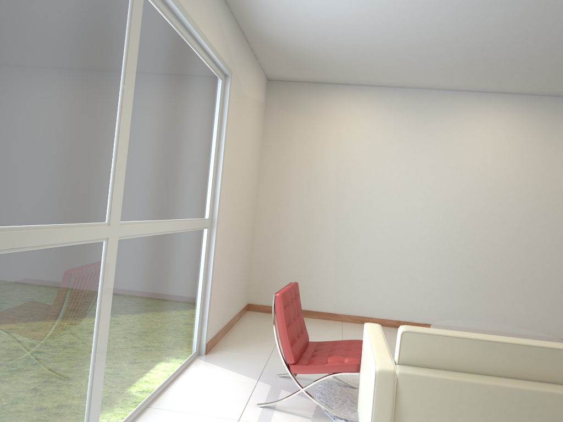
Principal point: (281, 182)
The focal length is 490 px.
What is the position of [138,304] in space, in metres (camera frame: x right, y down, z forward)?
(-0.90, 0.77, 3.06)

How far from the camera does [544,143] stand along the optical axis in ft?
20.7

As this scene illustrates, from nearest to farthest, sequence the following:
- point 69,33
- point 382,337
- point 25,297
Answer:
point 25,297 → point 69,33 → point 382,337

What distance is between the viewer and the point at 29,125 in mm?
1870

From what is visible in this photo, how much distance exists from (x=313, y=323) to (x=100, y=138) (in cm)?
447

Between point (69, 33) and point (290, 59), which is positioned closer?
point (69, 33)

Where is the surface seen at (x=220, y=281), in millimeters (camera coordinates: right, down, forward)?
(-617, 1003, 4940)

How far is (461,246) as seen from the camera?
6340mm

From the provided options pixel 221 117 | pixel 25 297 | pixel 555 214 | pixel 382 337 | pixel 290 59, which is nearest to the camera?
pixel 25 297

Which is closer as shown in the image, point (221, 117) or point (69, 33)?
point (69, 33)

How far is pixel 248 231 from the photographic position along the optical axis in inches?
247

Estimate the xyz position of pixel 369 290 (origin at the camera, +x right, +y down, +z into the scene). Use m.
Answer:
(1.16, 1.44, 6.44)

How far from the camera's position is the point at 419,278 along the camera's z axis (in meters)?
6.38

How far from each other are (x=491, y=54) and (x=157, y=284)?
399 cm

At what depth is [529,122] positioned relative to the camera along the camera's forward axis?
6334mm

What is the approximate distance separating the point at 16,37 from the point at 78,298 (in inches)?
48.3

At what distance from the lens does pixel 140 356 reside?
3.16 m

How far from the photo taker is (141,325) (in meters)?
3.13

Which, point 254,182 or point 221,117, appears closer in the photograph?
point 221,117

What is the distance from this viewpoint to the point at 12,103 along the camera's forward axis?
1.76 m

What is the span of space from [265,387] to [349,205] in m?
3.15

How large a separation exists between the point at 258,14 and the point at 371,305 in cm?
397

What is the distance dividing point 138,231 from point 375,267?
13.7 feet
